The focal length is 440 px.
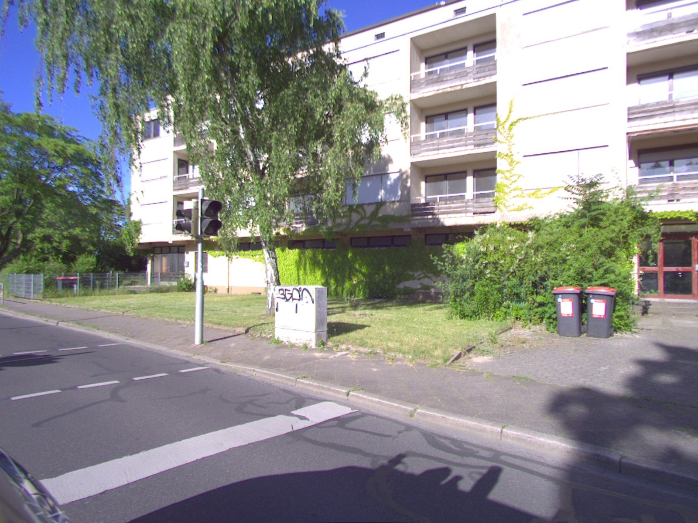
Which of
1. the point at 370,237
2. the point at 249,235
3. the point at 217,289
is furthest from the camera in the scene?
the point at 217,289

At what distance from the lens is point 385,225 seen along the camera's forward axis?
2003 centimetres

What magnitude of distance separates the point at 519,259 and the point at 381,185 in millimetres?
10596

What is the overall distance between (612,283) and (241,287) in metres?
21.3

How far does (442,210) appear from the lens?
18.6 meters

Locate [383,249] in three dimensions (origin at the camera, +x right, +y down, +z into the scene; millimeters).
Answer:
(1731, -607, 21701)

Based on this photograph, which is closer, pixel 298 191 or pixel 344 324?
pixel 344 324

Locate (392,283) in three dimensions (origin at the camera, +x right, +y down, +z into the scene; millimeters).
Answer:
(2149, 1017, 21151)

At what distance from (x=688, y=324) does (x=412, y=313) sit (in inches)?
303

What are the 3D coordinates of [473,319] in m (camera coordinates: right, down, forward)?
(3.24, 1.47, 11.15)

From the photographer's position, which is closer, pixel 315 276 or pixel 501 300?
pixel 501 300

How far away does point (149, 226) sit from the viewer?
1170 inches

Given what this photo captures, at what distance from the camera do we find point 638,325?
958 cm

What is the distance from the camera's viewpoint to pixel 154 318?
542 inches

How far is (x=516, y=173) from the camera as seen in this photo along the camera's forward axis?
16942 millimetres

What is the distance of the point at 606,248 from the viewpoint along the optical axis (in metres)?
10.1

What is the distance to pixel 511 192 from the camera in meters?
17.0

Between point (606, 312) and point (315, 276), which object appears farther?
point (315, 276)

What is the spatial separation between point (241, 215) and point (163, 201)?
793 inches

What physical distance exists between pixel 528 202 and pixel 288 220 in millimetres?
10564

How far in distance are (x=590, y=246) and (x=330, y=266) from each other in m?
14.7

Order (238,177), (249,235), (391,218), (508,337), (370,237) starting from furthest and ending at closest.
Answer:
1. (370,237)
2. (391,218)
3. (238,177)
4. (249,235)
5. (508,337)

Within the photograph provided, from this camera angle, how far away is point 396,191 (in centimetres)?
1985
